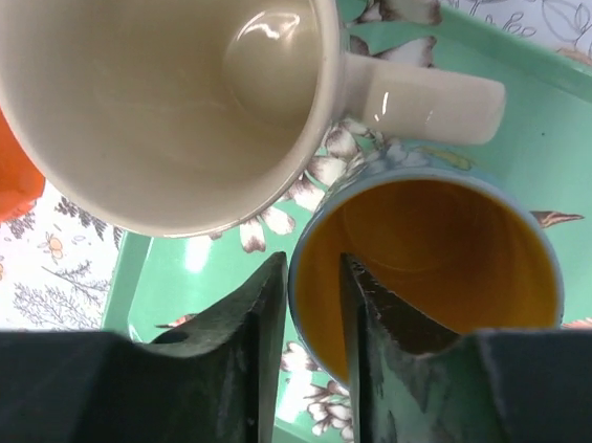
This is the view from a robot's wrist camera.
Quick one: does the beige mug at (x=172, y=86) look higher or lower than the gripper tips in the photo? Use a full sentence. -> The beige mug at (x=172, y=86) is higher in the photo.
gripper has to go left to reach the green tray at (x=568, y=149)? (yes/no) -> No
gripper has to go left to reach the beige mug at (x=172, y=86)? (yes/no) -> Yes
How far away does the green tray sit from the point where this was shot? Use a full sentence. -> The distance from the camera to the green tray is 0.21 metres.
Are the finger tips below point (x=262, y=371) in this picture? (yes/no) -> No.
